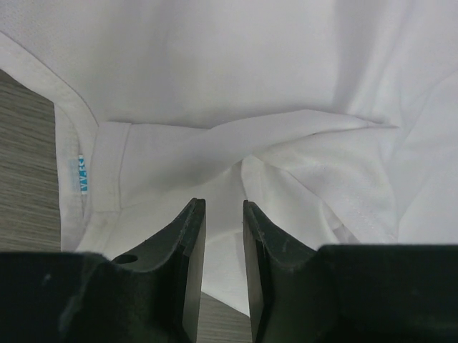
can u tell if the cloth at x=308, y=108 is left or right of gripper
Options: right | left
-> right
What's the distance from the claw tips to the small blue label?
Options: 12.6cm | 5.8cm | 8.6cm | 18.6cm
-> 8.6cm
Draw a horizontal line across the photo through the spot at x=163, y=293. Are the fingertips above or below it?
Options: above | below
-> above
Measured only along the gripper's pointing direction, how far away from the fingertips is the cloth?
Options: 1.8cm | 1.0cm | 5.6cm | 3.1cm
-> 5.6cm
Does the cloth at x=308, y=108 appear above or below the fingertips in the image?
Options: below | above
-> above
